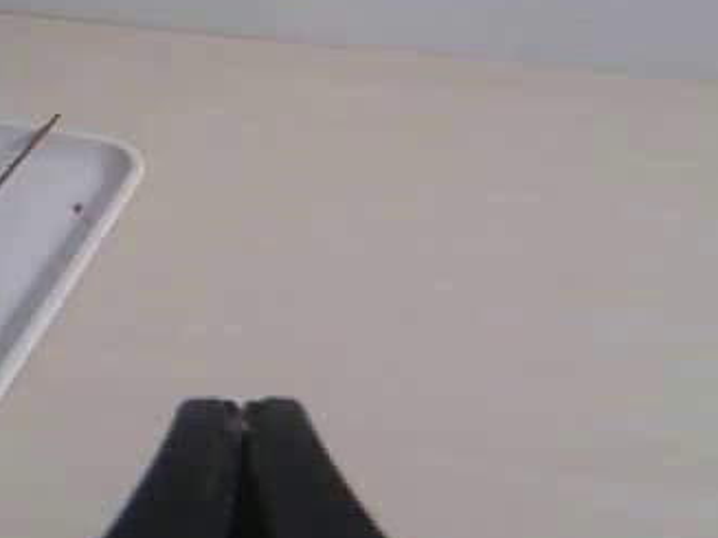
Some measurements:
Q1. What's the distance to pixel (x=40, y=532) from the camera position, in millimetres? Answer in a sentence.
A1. The range from the camera to pixel (x=40, y=532) is 340 mm.

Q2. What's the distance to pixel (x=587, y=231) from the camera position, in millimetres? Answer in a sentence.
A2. The range from the camera to pixel (x=587, y=231) is 526 mm.

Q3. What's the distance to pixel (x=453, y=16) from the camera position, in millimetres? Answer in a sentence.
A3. The range from the camera to pixel (x=453, y=16) is 651 mm.

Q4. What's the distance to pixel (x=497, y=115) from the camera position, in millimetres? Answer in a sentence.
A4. The range from the camera to pixel (x=497, y=115) is 619 mm.

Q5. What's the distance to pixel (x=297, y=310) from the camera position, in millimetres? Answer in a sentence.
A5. The range from the camera to pixel (x=297, y=310) is 448 mm.

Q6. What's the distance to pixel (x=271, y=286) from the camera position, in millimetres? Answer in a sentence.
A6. The range from the camera to pixel (x=271, y=286) is 460 mm.

